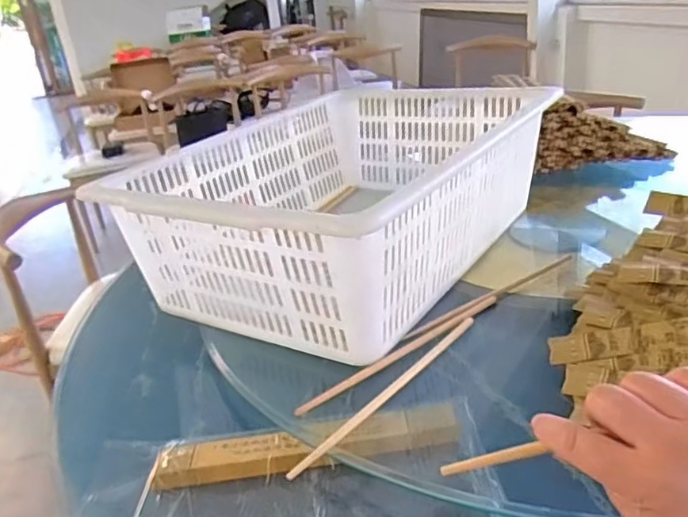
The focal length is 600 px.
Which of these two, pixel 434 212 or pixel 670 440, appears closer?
pixel 670 440

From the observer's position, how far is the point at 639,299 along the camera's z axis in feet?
1.74

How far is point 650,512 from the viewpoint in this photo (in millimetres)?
292

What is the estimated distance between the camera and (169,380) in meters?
0.65

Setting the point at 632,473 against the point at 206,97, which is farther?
the point at 206,97

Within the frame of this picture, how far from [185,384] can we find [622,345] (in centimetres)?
42.6

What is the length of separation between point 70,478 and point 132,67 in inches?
85.74

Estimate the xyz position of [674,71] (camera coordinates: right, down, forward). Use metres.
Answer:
(1.043, -0.588, 1.888)

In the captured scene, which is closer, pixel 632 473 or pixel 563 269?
pixel 632 473

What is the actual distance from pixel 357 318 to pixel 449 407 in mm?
108

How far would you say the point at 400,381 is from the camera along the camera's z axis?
1.715 ft

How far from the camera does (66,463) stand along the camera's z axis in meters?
0.53

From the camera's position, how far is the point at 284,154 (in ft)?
2.80

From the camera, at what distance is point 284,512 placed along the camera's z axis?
0.47m

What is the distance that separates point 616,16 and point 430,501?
2022 millimetres

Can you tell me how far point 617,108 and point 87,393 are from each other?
138.2 cm

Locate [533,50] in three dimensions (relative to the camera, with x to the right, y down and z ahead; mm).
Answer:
(718, -786, 2264)

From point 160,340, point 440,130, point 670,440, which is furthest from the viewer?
point 440,130

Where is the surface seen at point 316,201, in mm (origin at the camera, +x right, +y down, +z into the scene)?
(-42, -86, 912)

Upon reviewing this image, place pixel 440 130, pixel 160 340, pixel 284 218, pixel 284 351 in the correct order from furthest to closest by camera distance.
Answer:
pixel 440 130 → pixel 160 340 → pixel 284 351 → pixel 284 218

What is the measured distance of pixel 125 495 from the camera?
482 millimetres

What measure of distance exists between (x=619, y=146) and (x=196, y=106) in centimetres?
163.4

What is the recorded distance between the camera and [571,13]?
2.15 meters
